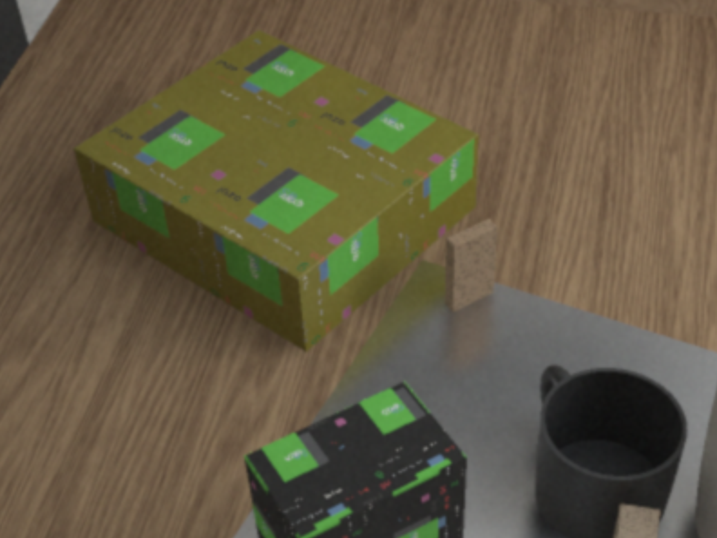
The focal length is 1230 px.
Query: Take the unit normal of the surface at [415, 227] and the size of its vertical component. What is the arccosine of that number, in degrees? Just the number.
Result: 90
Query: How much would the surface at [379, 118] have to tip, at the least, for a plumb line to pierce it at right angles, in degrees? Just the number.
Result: 0
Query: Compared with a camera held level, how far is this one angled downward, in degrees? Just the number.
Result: 43
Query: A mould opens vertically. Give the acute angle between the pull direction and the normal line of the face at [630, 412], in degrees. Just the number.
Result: 89
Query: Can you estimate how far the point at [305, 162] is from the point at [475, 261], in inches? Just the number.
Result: 5.7
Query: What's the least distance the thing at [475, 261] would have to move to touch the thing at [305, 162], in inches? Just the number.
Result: 1.8
